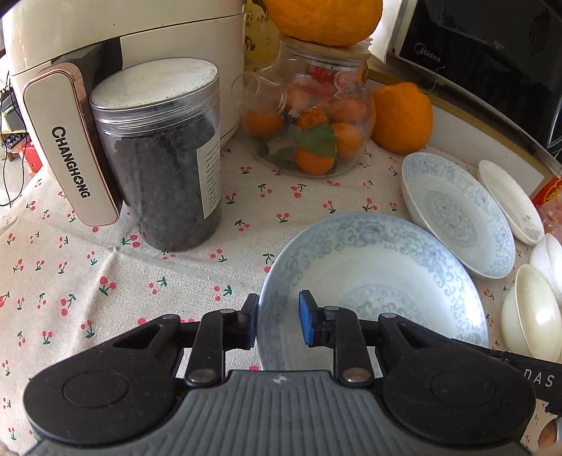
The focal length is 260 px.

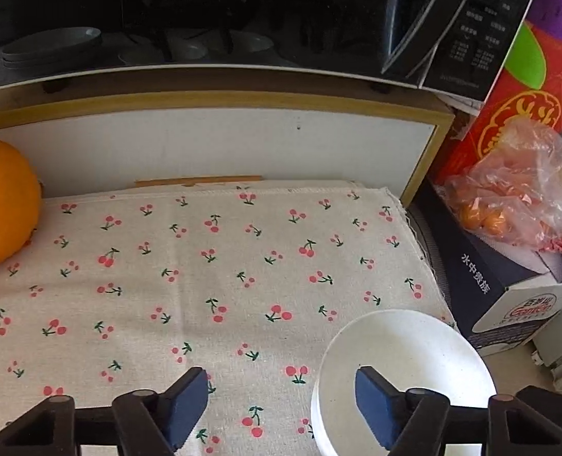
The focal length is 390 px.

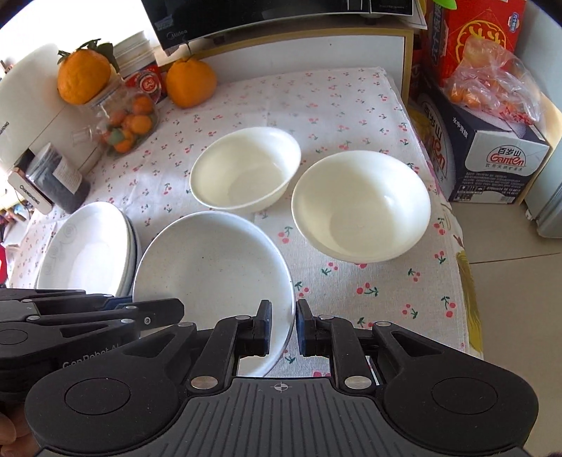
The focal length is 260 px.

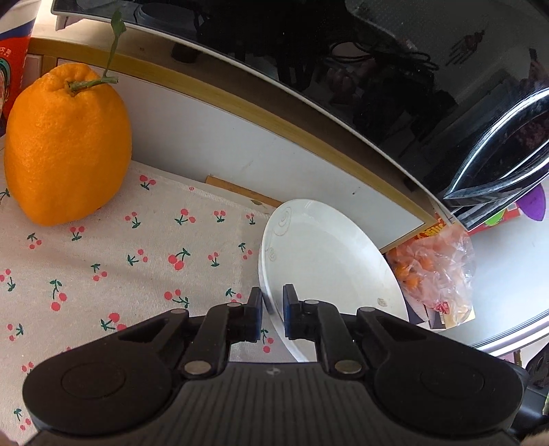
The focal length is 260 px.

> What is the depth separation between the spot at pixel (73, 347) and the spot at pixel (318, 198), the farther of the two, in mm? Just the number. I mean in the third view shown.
170
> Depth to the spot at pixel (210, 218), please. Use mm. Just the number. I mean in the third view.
155
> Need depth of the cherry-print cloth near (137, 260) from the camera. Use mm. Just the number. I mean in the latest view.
158
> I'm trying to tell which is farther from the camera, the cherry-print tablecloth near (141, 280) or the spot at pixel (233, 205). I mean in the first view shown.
spot at pixel (233, 205)
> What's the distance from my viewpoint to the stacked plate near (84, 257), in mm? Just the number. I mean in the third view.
267
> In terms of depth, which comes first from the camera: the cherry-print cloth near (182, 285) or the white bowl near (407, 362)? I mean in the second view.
white bowl
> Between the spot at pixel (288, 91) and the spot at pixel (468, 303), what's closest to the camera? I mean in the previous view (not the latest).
spot at pixel (468, 303)
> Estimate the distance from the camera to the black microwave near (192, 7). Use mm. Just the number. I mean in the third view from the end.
207
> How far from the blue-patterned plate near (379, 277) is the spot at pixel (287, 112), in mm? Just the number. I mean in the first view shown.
161
